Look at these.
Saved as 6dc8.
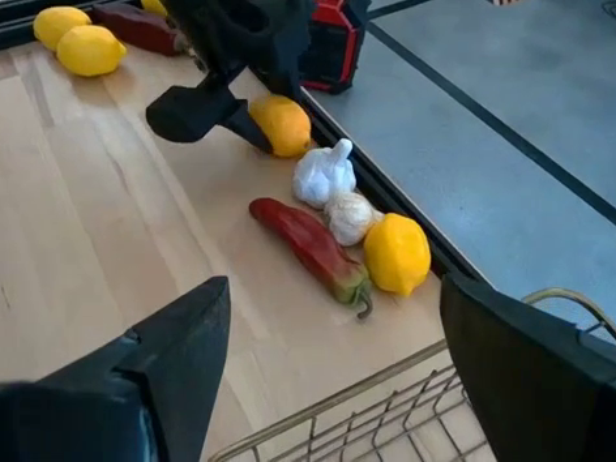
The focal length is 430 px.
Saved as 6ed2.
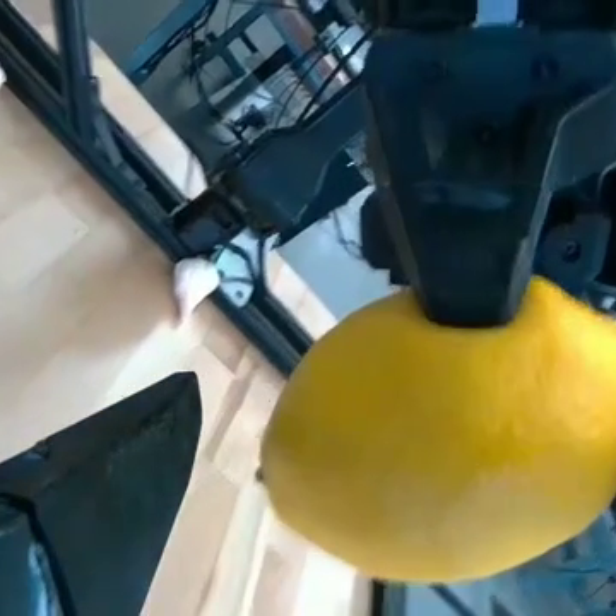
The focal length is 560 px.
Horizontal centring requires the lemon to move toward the left.
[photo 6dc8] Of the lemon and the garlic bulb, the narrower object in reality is the garlic bulb.
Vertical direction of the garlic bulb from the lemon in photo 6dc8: down
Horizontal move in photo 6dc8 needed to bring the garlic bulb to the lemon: left.
